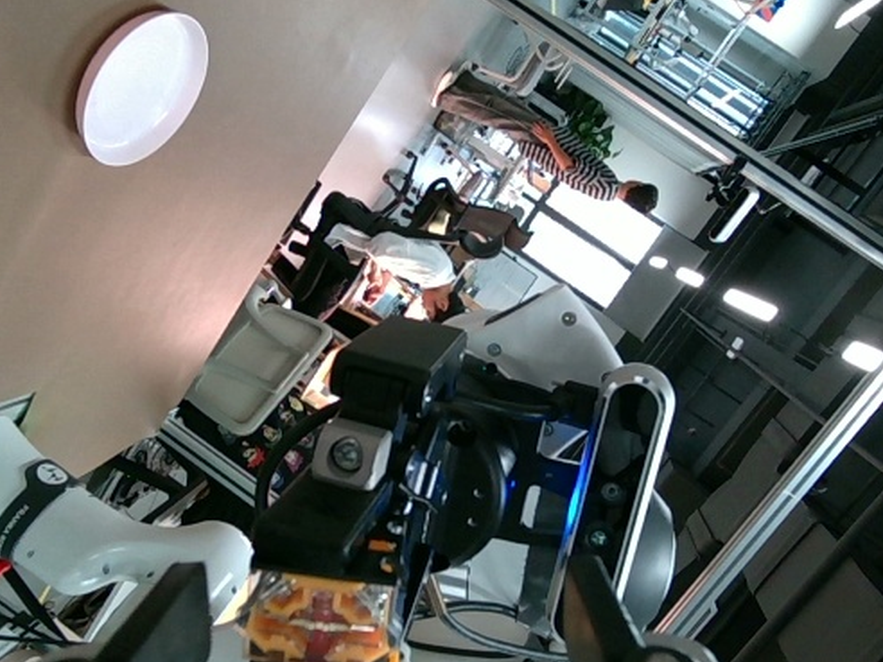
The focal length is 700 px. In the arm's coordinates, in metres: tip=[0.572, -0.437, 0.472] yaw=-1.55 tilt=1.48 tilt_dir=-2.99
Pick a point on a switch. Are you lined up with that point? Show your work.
Switch: at (322, 625)
Spot straight below the gripper: left of the picture
Gap right in the picture ≈ -0.021 m, ignoring height (the point only appears right of the landing spot because of the viewpoint)
Gap up in the picture ≈ -0.010 m
Picture right, in the arm's axes = (cos(yaw), sin(yaw)) = (cos(-1.55), sin(-1.55)) = (0.021, -1.000)
Picture up, in the arm's axes = (-sin(yaw), cos(yaw)) = (1.000, 0.021)
Move = gap right · picture right + gap up · picture up = -0.021 · (0.021, -1.000) + (-0.010) · (1.000, 0.021) = (-0.010, 0.021) m
Goal = tip + move = (0.572, -0.437) + (-0.010, 0.021) = (0.562, -0.416) m
Length of the move = √((-0.010)² + 0.021²) = 0.023 m
Lined up (within 0.02 m)? 0.023 ≥ 0.02, so no
